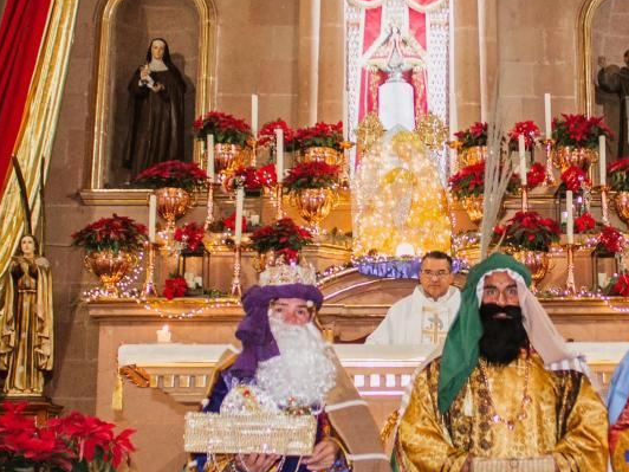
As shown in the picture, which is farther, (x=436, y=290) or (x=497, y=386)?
(x=436, y=290)

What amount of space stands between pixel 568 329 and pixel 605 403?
4.20 metres

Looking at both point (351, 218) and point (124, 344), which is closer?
point (124, 344)

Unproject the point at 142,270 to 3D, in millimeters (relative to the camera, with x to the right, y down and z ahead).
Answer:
(-1292, 272, 9418)

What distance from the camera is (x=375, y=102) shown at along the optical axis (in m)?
10.7

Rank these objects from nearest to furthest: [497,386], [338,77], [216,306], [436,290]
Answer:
[497,386], [436,290], [216,306], [338,77]

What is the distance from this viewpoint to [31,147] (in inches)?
378

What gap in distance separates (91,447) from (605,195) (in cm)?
503

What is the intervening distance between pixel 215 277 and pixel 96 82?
2.46m

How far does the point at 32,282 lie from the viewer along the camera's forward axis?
942 cm

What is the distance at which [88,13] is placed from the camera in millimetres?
11574

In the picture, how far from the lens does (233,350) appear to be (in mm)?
3962

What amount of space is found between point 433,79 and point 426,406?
24.0 feet

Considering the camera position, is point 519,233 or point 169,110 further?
point 169,110

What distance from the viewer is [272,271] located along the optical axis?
429 centimetres

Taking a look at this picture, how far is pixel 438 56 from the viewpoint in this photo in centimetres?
1106

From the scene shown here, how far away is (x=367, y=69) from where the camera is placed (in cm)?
1100

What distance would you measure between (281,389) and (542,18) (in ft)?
26.6

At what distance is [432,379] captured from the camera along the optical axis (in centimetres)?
406

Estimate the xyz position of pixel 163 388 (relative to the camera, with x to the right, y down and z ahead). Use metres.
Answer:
(-0.89, 0.92, 7.28)

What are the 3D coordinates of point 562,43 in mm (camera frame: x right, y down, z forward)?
(2314, -1811, 11063)

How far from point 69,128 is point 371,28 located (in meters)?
2.88

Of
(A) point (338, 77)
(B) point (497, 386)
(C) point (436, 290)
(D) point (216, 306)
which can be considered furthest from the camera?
(A) point (338, 77)
